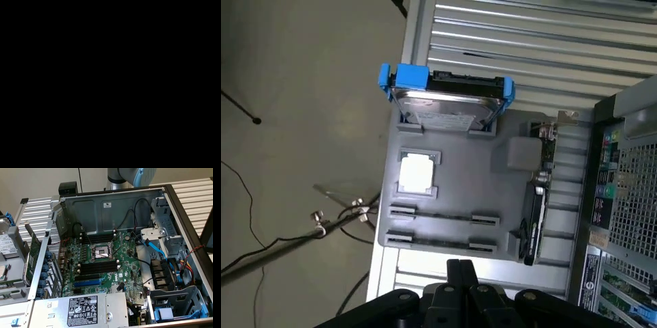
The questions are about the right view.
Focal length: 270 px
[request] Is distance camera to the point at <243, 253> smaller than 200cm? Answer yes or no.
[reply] Yes.
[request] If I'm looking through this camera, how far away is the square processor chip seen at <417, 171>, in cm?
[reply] 35.8cm.
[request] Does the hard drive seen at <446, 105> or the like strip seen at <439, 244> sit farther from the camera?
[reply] The like strip.
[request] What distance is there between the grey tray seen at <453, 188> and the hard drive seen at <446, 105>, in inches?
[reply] 5.9in.
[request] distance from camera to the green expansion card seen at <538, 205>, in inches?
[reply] 11.5in.
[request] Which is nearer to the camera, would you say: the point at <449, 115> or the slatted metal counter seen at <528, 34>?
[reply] The point at <449, 115>.
